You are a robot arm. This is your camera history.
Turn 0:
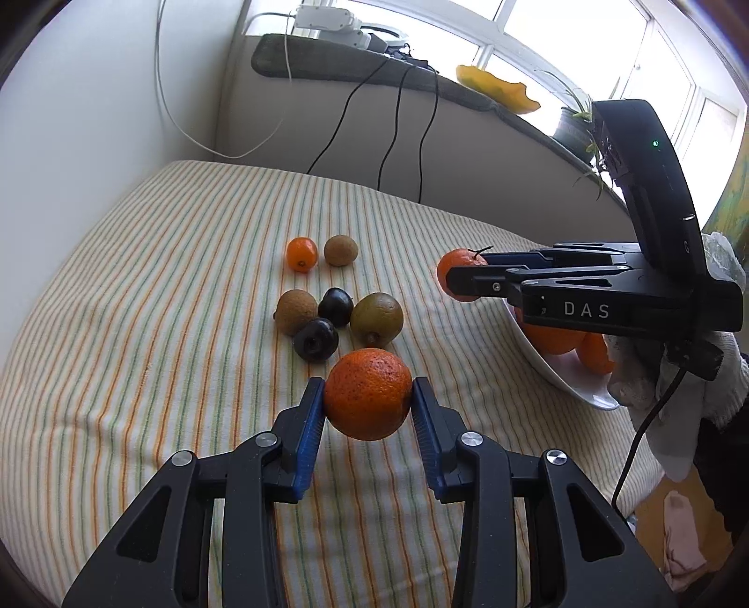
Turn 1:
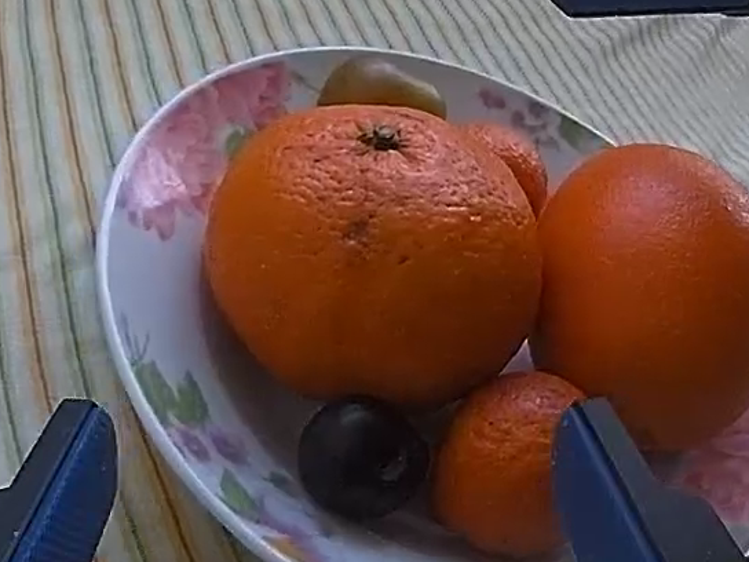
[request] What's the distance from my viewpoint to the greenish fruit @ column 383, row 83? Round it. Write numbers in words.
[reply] Twenty-two centimetres
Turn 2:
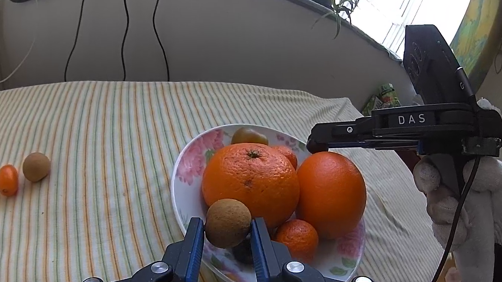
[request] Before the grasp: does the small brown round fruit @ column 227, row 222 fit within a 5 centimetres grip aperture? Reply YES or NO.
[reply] YES
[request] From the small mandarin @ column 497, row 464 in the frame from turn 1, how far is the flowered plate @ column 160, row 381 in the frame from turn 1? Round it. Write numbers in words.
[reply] Six centimetres
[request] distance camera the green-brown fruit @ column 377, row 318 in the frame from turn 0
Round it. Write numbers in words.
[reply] Sixteen centimetres
